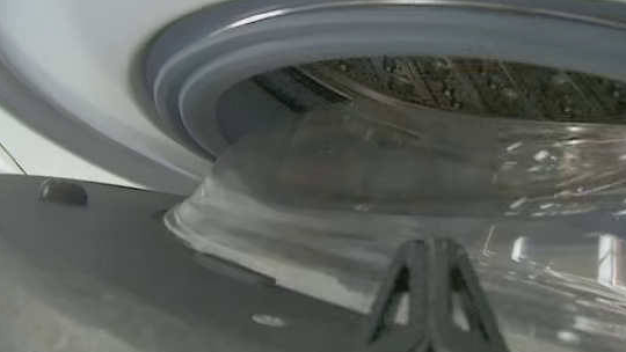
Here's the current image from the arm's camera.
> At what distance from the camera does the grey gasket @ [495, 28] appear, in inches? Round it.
It's 6in away.
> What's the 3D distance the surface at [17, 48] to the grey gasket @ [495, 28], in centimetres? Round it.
Somewhere around 18cm.
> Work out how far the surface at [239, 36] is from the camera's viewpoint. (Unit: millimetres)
Roughly 193mm from the viewpoint.
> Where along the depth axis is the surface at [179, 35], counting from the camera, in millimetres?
205mm or so.
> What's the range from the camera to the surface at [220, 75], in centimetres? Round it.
Close to 22cm.
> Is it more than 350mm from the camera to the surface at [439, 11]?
no
